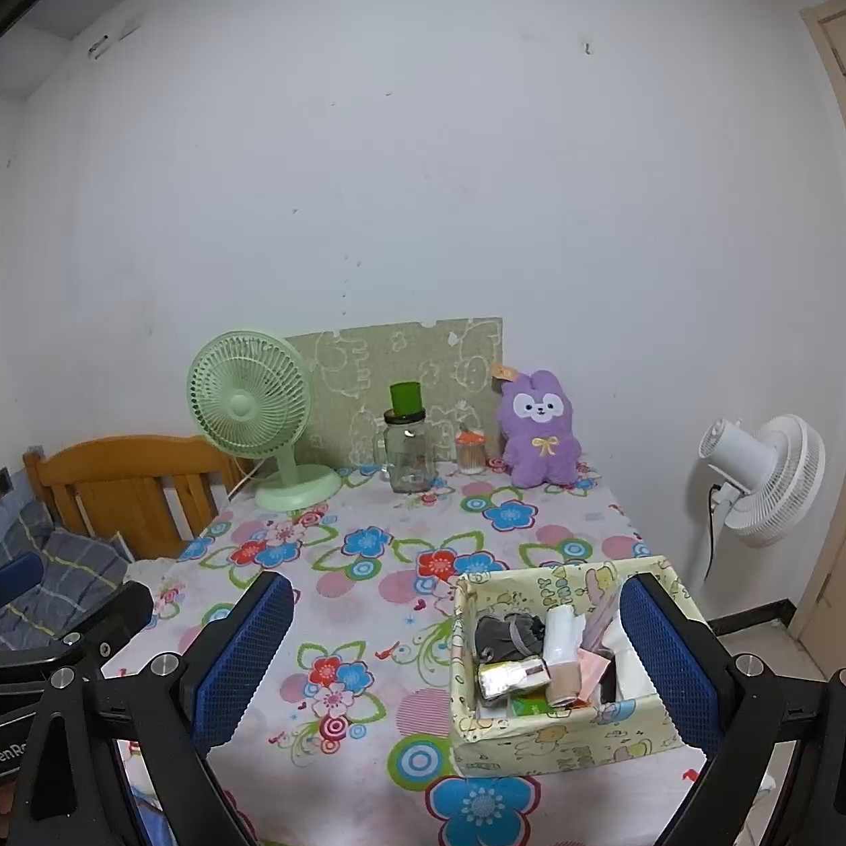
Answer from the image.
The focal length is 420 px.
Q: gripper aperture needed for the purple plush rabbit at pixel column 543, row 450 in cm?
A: 11.9
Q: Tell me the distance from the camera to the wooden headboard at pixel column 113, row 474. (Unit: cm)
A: 82.5
